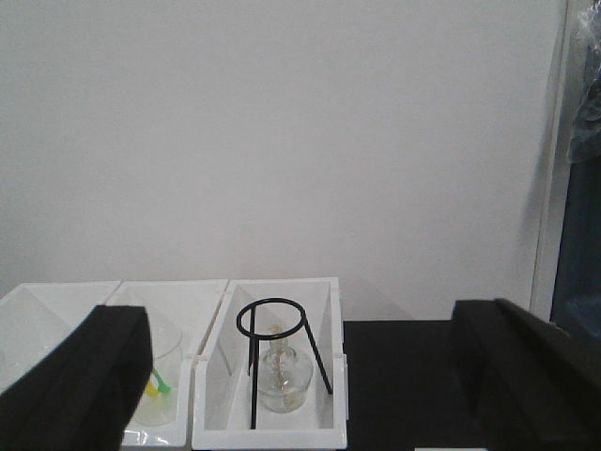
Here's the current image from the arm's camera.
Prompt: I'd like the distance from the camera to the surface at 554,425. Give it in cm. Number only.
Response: 7.3

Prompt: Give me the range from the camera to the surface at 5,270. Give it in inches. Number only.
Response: 29.8

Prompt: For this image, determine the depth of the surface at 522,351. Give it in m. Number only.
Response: 0.093

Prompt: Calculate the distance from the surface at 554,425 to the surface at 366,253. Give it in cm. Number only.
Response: 63.2

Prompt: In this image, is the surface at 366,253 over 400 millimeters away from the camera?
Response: yes

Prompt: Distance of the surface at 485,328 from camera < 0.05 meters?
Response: no

